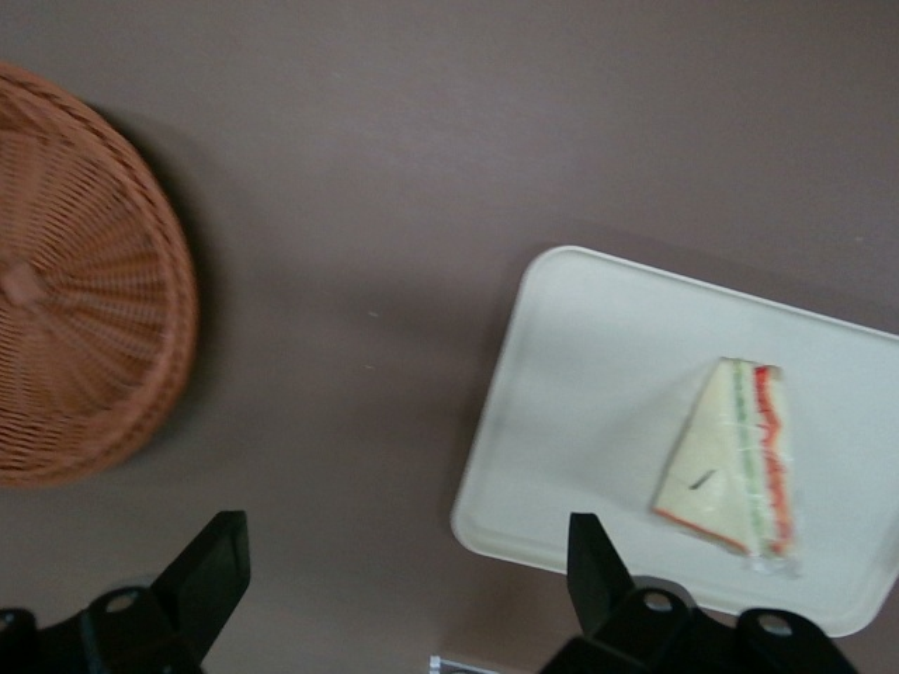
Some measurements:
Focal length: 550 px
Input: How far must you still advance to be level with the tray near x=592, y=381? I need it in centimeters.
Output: 26.3cm
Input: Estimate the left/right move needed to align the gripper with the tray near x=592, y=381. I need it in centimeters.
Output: right by 12.2cm
